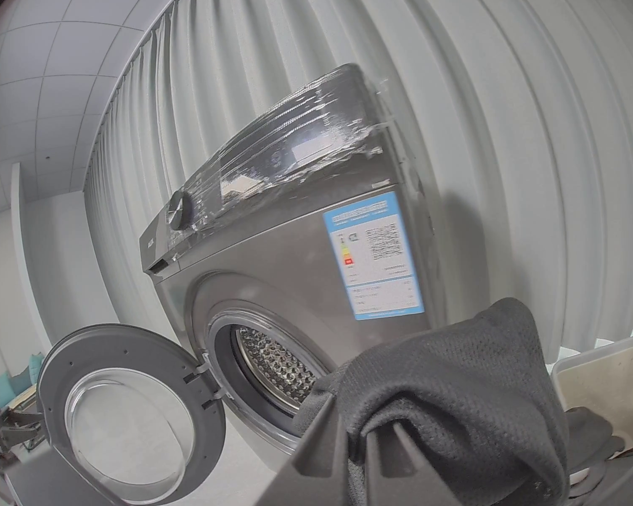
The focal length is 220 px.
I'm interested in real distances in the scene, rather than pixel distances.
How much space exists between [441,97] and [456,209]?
13.90 inches

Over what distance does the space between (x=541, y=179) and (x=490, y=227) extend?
0.225 metres

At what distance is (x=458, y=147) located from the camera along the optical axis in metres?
0.534

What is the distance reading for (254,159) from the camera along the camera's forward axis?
8.78 inches

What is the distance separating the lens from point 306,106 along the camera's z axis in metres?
0.185

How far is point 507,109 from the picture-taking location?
0.446m

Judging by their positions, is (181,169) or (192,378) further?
(181,169)

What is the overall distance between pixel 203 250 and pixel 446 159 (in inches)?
27.15

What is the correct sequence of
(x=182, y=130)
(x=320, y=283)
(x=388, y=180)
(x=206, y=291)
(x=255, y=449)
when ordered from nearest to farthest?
(x=388, y=180)
(x=320, y=283)
(x=206, y=291)
(x=255, y=449)
(x=182, y=130)

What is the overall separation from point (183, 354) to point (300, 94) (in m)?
0.520

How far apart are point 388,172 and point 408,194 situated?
1.00 inches

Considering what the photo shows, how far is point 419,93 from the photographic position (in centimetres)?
58.1

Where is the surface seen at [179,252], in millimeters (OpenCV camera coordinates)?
(-236, -5, 351)

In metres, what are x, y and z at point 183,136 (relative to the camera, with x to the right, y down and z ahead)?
(-0.742, -0.645, 1.065)

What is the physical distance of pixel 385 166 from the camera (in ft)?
0.541

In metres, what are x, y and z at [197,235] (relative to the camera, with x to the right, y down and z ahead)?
(-0.173, -0.028, 0.304)

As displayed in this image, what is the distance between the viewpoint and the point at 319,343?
0.256m

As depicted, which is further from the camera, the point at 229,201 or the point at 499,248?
the point at 499,248

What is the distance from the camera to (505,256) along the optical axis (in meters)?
0.546

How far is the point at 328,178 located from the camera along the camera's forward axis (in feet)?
0.621

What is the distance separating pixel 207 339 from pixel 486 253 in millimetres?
763

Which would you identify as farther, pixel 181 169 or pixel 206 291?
pixel 181 169

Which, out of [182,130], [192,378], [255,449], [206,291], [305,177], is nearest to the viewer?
[305,177]
